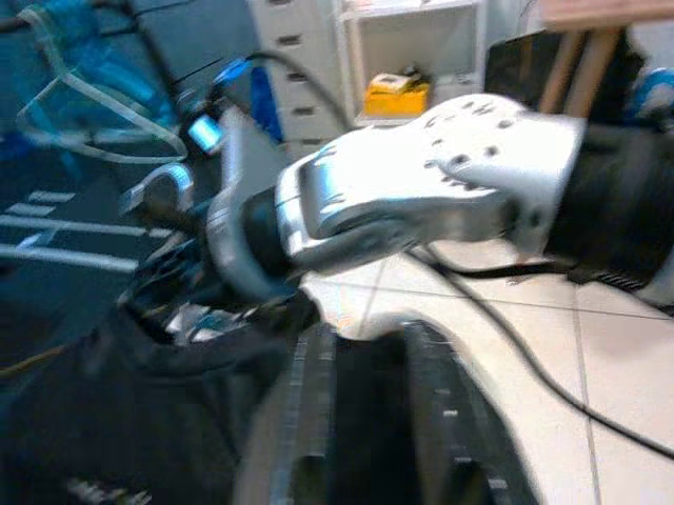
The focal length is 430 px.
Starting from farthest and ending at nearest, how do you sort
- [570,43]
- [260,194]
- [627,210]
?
[570,43], [260,194], [627,210]

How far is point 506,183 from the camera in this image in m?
0.17

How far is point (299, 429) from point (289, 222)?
127 mm

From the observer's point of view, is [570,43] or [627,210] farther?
[570,43]

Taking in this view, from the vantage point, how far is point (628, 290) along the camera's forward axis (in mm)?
177

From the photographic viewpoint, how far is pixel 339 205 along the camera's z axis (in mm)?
176

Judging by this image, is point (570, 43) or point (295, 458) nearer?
point (295, 458)

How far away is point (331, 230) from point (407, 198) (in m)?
0.03

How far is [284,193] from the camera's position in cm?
19.4

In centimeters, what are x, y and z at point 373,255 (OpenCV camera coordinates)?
(1.4, 0.1, 18.9)

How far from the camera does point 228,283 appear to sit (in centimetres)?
20.6

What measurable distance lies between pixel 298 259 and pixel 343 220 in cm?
2.7

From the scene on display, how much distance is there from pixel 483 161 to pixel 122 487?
22.7 cm

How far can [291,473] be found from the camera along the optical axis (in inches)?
2.55

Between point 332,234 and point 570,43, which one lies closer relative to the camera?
point 332,234

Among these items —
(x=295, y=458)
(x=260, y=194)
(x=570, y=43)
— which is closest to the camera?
(x=295, y=458)

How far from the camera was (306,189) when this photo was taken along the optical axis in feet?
0.62

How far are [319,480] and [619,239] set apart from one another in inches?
5.91

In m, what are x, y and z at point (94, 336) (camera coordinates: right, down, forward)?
(-0.146, 0.050, 0.252)

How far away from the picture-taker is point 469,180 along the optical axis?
169 millimetres

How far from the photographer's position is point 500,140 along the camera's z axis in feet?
0.55

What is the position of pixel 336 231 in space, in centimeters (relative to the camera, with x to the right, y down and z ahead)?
(-0.2, -0.8, 18.1)

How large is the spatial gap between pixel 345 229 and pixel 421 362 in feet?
0.33
